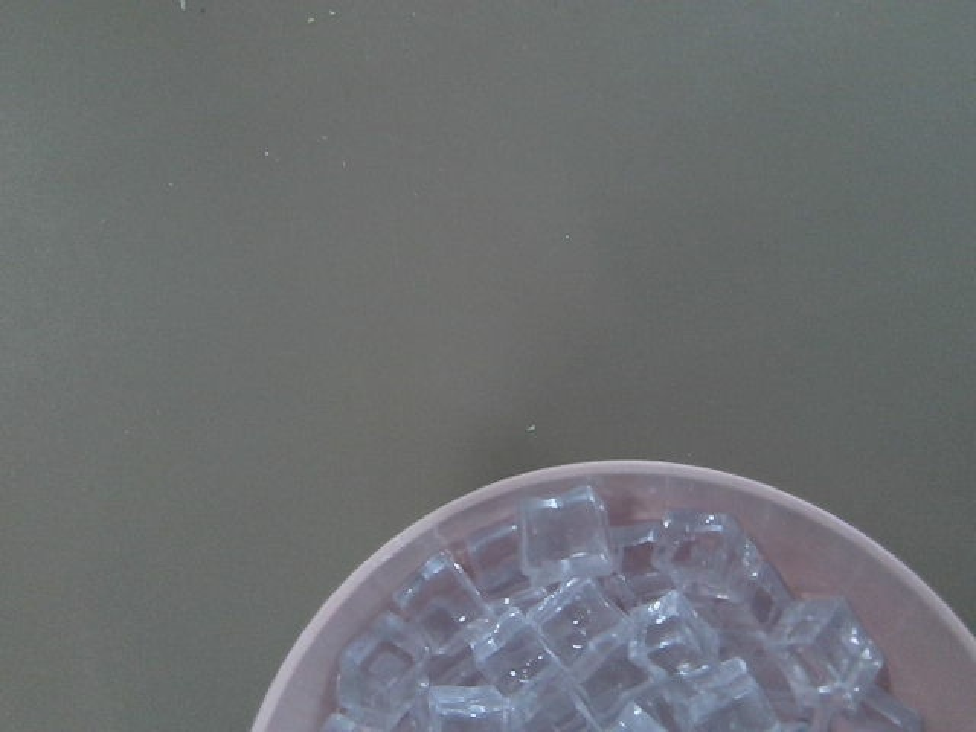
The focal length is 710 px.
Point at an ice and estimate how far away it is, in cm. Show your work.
Position in the image: (565, 532)
Opposite edges: (520, 542), (607, 528)
Apparent span = √((607 - 520)² + (542 - 528)²) = 88 px
Physical span ≈ 2.5 cm
Depth = focal length × physical span / apparent span = 710 × 2.5 / 88 = 20.2 cm
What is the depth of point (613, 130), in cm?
29.6
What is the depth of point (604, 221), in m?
0.290
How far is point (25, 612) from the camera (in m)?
0.276
